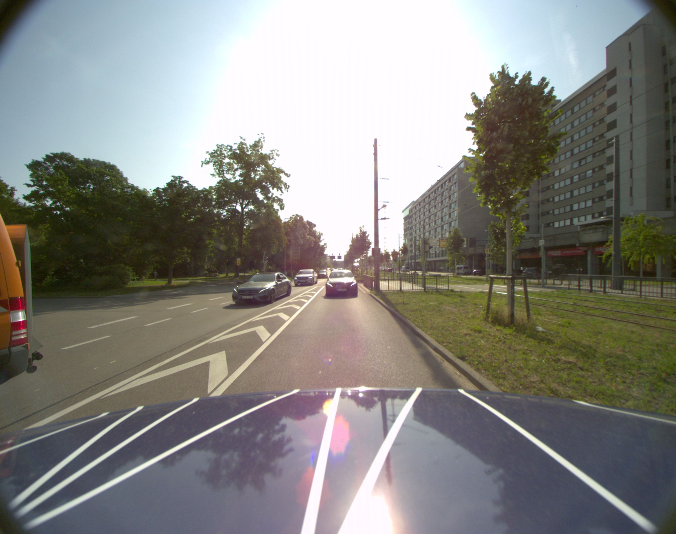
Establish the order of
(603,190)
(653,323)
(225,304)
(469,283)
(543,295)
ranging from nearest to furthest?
(653,323) < (225,304) < (543,295) < (469,283) < (603,190)

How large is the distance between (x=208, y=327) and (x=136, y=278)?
23896 millimetres

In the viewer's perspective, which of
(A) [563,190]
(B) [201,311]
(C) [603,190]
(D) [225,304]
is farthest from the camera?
(A) [563,190]

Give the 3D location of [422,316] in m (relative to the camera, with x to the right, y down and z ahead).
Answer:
(2.57, 1.44, 7.33)

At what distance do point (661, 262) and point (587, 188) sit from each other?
113 ft

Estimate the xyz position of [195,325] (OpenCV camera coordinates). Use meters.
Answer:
(-4.53, 1.76, 7.51)

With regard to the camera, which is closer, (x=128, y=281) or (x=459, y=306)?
(x=459, y=306)

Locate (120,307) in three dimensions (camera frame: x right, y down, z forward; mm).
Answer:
(-10700, 1867, 11597)

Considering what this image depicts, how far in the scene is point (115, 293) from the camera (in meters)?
18.5

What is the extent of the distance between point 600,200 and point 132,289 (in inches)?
2759

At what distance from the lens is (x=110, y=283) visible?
2016 centimetres

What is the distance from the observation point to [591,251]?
3334cm

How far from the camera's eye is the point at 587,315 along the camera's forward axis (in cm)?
792

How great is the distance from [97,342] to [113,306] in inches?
329

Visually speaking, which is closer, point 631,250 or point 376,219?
point 376,219

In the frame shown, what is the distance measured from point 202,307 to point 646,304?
19257 millimetres

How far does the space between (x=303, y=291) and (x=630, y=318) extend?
15786mm

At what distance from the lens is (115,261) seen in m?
25.5

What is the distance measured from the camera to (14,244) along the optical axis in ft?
9.94

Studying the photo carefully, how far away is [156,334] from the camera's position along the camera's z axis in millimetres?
6609

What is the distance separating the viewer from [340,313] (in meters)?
8.60

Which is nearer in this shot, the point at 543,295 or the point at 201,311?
the point at 201,311

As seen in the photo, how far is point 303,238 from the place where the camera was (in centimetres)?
4701
